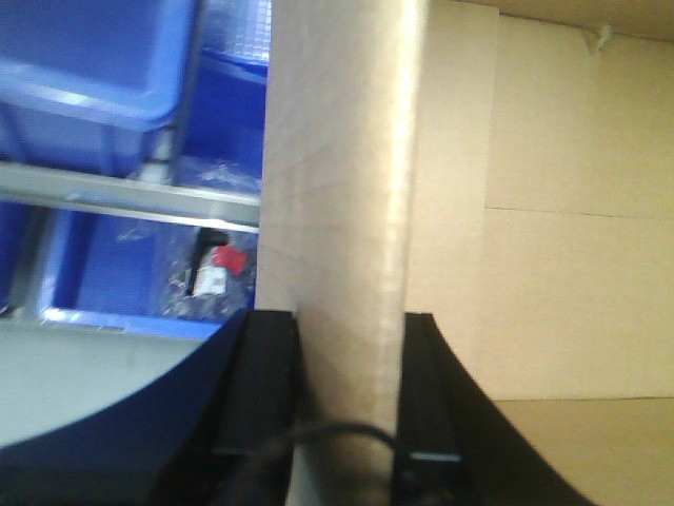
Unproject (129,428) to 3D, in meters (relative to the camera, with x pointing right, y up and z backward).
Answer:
(-0.025, -0.026, -0.066)

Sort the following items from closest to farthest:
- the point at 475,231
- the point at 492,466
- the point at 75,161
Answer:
1. the point at 492,466
2. the point at 475,231
3. the point at 75,161

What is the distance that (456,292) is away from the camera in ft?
1.060

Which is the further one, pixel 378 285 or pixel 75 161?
pixel 75 161

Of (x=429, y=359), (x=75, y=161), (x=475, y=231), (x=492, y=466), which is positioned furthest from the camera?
(x=75, y=161)

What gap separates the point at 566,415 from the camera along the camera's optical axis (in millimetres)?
330

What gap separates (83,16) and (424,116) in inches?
13.46

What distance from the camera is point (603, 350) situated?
0.355 meters

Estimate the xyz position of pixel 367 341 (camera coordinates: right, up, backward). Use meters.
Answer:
(0.007, -0.018, -0.080)

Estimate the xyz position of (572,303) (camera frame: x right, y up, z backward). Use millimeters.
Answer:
(166, -51, -349)

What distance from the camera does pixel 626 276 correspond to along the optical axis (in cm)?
36.0

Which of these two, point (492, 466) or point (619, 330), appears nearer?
point (492, 466)

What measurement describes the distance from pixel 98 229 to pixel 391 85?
0.922 meters

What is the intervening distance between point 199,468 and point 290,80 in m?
0.112

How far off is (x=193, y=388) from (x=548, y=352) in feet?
1.045

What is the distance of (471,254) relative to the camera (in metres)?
0.329

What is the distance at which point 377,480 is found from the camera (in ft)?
0.254

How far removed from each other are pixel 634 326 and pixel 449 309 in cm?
14.4

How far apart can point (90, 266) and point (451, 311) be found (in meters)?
0.722

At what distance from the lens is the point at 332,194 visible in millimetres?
96

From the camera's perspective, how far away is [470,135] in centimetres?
32.7

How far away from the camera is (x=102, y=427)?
67 millimetres

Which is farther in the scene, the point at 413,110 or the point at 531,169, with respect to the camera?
the point at 531,169
